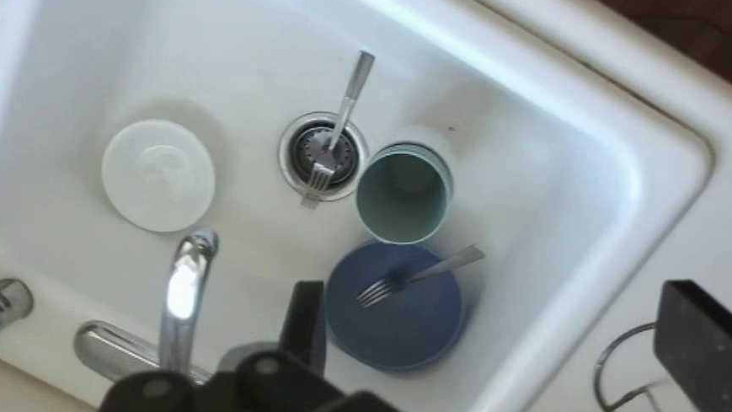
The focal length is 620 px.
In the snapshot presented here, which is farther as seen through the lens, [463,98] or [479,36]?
[463,98]

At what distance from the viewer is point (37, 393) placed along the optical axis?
0.67 m

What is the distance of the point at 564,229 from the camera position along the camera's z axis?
0.64 metres

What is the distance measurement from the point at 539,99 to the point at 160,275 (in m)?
0.49

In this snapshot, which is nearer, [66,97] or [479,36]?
[479,36]

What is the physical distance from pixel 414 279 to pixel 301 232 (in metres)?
0.17

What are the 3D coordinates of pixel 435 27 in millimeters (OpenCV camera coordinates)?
(58, -148, 519)

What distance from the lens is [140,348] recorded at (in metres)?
0.65

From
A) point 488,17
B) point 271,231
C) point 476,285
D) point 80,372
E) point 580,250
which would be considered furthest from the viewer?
point 271,231

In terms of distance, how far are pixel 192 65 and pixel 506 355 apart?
19.25 inches

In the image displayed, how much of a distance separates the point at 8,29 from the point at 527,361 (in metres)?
0.57

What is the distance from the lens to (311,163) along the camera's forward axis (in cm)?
78.5

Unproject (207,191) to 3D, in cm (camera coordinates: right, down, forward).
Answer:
(-19.4, -1.7, 76.5)

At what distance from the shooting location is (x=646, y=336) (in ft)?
1.93

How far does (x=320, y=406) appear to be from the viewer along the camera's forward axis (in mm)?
97

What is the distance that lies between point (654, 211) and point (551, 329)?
0.15 metres

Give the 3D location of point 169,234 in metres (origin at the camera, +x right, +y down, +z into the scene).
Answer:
(-0.247, 0.037, 0.781)

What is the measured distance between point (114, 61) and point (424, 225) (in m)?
0.41

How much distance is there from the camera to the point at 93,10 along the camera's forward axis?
64.1 centimetres

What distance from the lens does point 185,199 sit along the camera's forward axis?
2.515 ft

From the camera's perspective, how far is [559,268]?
0.60 meters

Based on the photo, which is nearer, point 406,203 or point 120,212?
point 406,203

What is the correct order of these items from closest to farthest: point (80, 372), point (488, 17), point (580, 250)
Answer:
point (488, 17), point (580, 250), point (80, 372)
